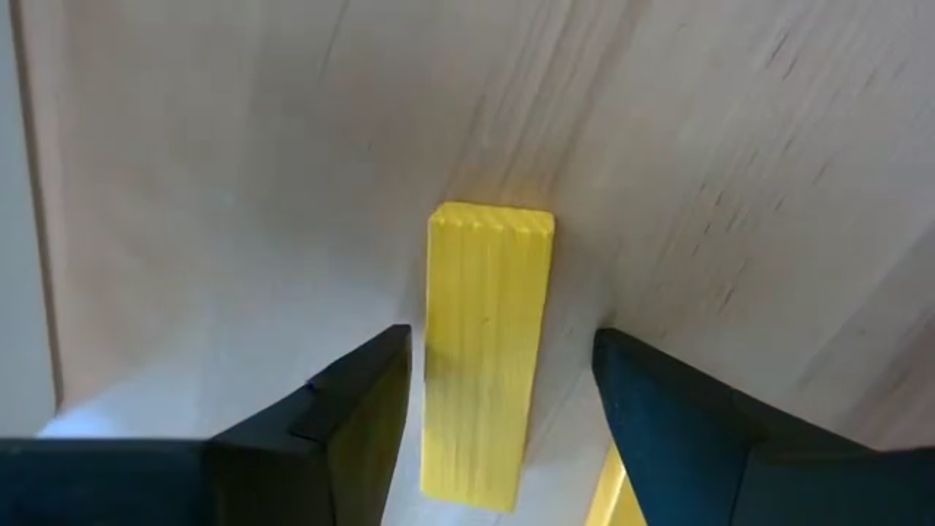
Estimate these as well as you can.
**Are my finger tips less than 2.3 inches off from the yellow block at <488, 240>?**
Yes.

